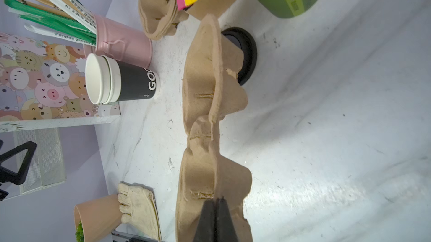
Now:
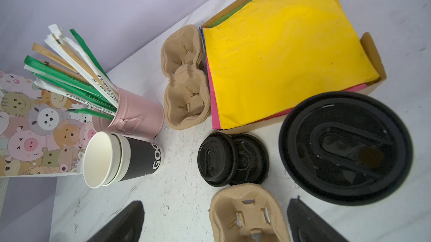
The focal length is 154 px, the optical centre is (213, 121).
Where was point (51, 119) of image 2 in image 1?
[62, 72]
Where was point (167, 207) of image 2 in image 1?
[171, 120]
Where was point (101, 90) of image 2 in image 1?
[81, 20]
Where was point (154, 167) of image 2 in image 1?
[151, 88]
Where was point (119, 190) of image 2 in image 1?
[135, 125]
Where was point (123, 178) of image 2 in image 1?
[122, 95]
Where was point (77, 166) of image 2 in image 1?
[98, 111]
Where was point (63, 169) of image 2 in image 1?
[87, 114]
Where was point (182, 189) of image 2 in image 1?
[179, 100]
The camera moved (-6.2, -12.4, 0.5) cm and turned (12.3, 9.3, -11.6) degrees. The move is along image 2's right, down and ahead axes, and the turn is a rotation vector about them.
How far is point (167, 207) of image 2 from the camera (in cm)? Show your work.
Same point in image 1: (171, 120)
Lens distortion: small, but non-square pixels can throw off triangulation
Depth ≈ 32.9 cm
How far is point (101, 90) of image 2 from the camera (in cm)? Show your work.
Same point in image 1: (81, 20)
Lens distortion: small, but non-square pixels can throw off triangulation
Depth ≈ 29.9 cm
